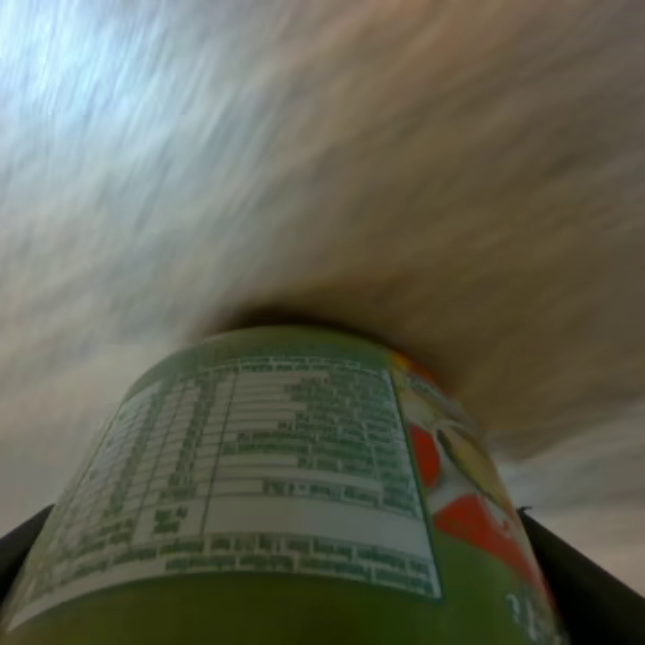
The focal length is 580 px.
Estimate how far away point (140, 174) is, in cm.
8.6
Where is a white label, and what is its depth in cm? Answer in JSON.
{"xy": [248, 477], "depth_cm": 6.2}
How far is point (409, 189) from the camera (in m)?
0.077
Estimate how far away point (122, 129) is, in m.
0.082
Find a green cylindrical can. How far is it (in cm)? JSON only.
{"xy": [283, 511], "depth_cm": 5.9}
